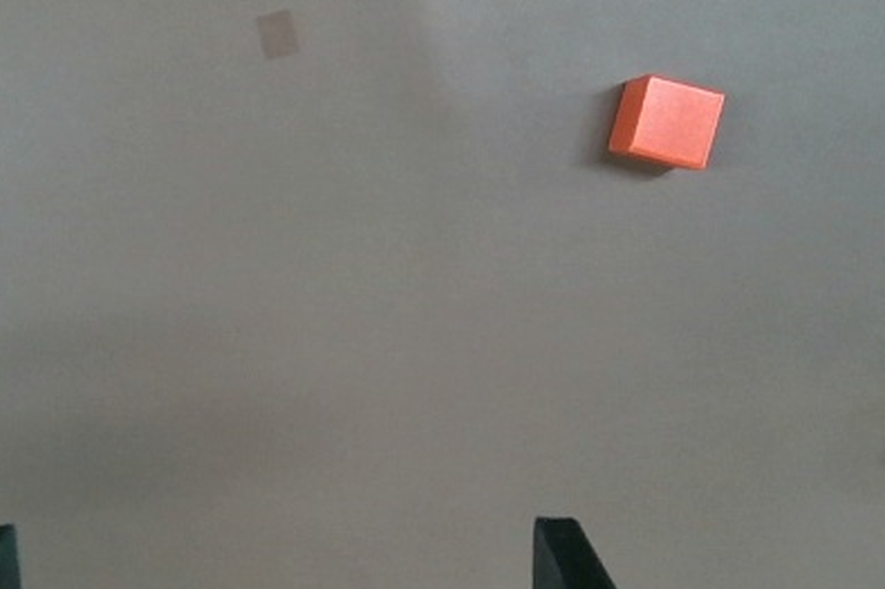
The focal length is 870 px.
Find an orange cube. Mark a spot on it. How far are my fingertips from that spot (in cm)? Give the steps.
Where the fingertips would meet: at (281, 537), depth ≈ 16.4 cm
Orange cube: at (666, 122), depth ≈ 54.1 cm
Ahead = object depth − fingertip depth = 54.1 − 16.4 = 37.7 cm
Right of the fingertips ≈ 21.6 cm
Down from the fingertips ≈ -11.7 cm
Total distance = √(ahead² + right² + down²) = √(37.7² + 21.6² + (-11.7)²) = 45.0 cm
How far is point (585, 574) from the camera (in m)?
0.13
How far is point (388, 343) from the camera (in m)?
0.60
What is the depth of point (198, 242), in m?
0.59
